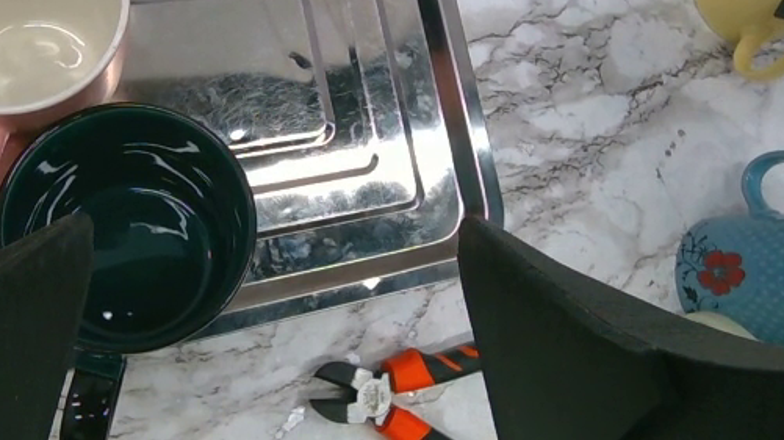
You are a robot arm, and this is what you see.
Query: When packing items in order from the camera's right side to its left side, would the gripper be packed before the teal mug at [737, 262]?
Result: No
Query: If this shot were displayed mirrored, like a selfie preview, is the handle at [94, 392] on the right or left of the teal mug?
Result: Right
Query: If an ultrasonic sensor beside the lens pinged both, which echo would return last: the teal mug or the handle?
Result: The teal mug
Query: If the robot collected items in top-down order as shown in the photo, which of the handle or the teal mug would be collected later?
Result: The handle
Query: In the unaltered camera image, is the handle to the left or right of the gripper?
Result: Left
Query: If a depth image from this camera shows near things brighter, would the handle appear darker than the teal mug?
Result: No
